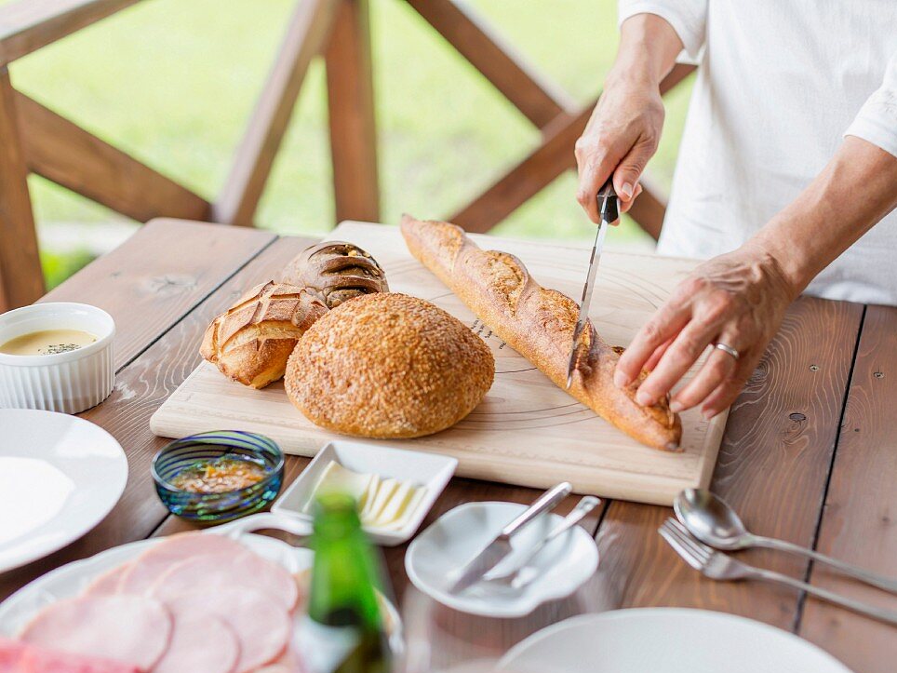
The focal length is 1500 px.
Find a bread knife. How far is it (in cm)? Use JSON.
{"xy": [592, 272], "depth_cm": 109.5}
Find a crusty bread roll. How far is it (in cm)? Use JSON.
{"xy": [539, 326], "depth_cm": 113.1}
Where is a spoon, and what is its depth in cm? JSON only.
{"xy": [736, 537], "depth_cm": 91.2}
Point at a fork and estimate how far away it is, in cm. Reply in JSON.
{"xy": [747, 572], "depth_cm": 88.7}
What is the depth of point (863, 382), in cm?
112.6
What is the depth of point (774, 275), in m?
1.040
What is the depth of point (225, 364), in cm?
107.1
